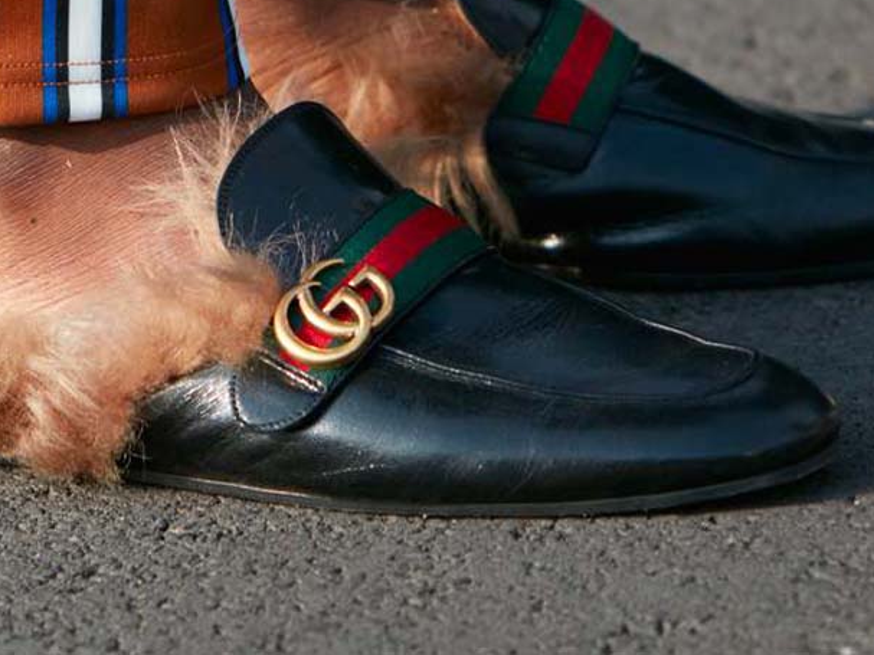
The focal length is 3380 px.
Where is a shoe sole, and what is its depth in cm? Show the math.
Pixel: (504, 508)
Edge pixels: (130, 480), (832, 457)
Size in the image = √((832 − 130)² + (480 − 457)²) = 702 px
True size ≈ 20.7 cm
Depth = focal length × true size ÷ size in the image = 3380 × 20.7 ÷ 702 = 99.7 cm
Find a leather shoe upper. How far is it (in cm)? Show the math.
Pixel: (464, 375)
Edge pixels: (170, 386), (827, 444)
Size in the image = √((827 − 170)² + (444 − 386)²) = 660 px
True size ≈ 19.5 cm
Depth = focal length × true size ÷ size in the image = 3380 × 19.5 ÷ 660 = 99.9 cm
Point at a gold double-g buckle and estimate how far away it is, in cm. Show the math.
Pixel: (326, 313)
Edge pixels: (278, 343), (390, 284)
Size in the image = √((390 − 278)² + (343 − 284)²) = 127 px
True size ≈ 3.7 cm
Depth = focal length × true size ÷ size in the image = 3380 × 3.7 ÷ 127 = 98.5 cm
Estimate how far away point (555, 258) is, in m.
1.182
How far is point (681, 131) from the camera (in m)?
1.174
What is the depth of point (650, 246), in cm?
117.4
